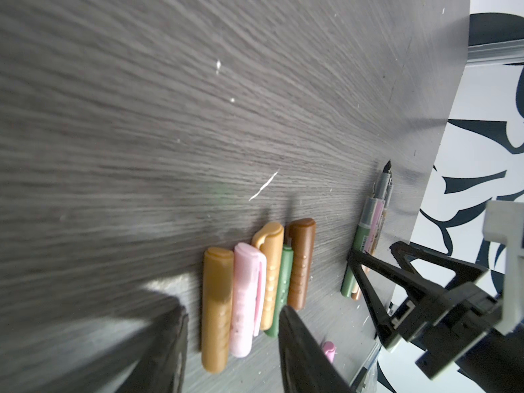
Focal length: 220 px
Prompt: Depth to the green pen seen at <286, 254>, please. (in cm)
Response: 12.6 centimeters or so.

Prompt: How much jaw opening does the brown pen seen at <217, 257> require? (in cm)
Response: 1.3 centimeters

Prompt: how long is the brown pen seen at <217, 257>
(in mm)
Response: My estimate is 59 millimeters.

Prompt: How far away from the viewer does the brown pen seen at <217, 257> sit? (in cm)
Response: 9.1 centimeters from the camera.

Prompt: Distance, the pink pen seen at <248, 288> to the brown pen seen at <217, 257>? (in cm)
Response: I get 2.9 centimeters.

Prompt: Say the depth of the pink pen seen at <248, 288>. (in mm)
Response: It's 108 millimeters away.

